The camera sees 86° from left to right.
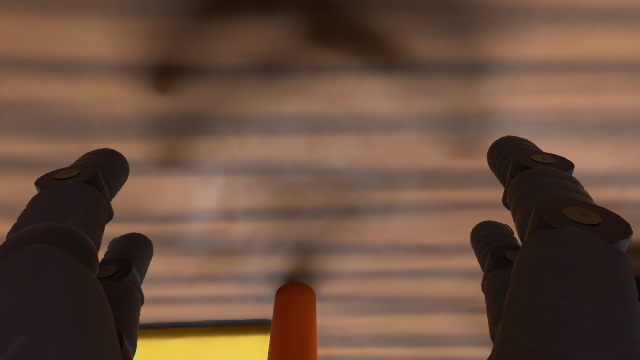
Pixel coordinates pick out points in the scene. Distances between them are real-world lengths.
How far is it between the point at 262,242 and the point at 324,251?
36 millimetres

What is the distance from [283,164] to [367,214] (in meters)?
0.055

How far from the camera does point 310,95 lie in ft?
0.531

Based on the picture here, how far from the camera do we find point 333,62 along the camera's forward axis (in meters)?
0.155

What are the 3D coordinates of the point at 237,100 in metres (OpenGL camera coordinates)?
(-0.039, 0.037, -0.162)

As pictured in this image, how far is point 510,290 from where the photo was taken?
6.4cm

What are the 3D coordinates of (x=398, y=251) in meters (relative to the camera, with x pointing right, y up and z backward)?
(0.046, -0.042, -0.204)

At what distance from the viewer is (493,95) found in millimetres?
164

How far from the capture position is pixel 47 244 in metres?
0.071

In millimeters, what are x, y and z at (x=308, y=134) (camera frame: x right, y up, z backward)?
(-6, 23, -170)

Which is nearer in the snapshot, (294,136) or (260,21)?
(260,21)

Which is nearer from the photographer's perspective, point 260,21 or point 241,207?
point 260,21

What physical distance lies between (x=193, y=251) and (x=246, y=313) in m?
0.057

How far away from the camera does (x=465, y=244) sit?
0.665 feet

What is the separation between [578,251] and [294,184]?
0.441 feet

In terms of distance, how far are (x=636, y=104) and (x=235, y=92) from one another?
0.637ft

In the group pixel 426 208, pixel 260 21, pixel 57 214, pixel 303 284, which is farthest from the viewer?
pixel 303 284

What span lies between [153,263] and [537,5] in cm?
23.5

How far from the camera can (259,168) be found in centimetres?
17.8

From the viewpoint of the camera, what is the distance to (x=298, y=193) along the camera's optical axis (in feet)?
0.606

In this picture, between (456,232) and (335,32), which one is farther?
(456,232)

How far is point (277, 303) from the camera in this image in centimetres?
20.2

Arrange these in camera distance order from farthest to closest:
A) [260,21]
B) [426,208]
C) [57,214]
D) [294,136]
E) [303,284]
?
[303,284]
[426,208]
[294,136]
[260,21]
[57,214]
